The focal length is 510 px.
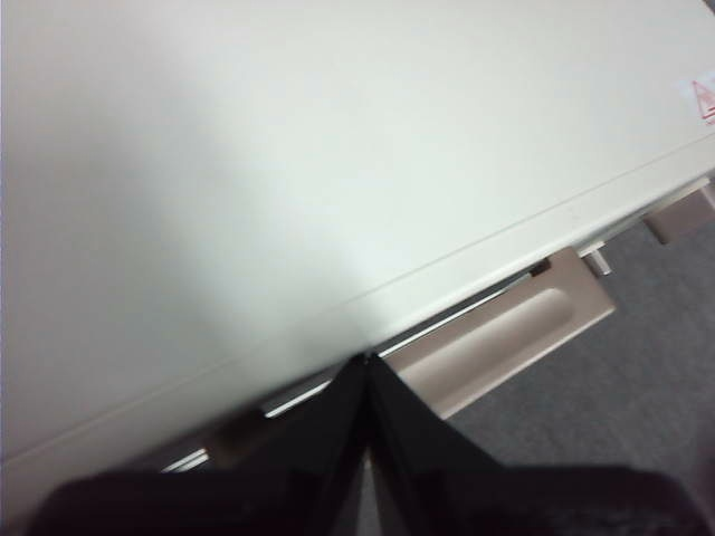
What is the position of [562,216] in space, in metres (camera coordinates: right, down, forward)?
(0.059, -0.016, 0.151)

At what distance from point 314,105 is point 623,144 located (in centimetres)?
10.1

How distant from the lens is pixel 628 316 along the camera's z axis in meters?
0.42

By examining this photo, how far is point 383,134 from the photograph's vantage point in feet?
0.46

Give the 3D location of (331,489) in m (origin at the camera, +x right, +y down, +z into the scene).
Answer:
(-0.005, 0.035, 0.080)

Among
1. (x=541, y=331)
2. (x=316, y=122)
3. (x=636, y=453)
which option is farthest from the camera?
(x=636, y=453)

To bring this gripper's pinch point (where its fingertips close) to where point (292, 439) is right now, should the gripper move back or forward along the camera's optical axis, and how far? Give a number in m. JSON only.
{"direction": "back", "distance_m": 0.035}

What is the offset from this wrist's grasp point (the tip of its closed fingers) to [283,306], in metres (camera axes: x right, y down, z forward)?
(-0.021, -0.020, 0.000)

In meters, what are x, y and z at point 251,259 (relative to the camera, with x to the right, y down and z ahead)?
(-0.028, -0.002, 0.124)

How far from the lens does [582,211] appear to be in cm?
15.4

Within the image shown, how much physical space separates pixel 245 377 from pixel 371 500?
0.23 m

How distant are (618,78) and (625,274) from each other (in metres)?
0.31

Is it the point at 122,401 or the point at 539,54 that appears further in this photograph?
the point at 539,54

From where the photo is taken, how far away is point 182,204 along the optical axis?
0.12 m

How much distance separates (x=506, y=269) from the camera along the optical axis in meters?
0.14

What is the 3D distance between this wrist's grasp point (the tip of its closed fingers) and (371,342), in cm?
1.2

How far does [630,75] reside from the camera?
173mm

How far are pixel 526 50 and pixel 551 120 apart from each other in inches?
0.95

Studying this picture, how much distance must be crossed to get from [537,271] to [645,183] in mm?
44

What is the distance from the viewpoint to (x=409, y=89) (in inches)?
5.79

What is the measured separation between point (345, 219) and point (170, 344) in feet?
0.17

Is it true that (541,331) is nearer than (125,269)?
No

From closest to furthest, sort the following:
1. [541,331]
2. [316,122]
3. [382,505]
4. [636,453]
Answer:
1. [382,505]
2. [316,122]
3. [541,331]
4. [636,453]

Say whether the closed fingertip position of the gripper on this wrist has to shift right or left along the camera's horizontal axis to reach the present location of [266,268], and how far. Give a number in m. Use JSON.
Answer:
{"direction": "left", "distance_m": 0.025}

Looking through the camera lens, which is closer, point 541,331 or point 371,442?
point 371,442

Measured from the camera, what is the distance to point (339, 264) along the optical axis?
0.13 meters

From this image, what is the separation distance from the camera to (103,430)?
0.351ft
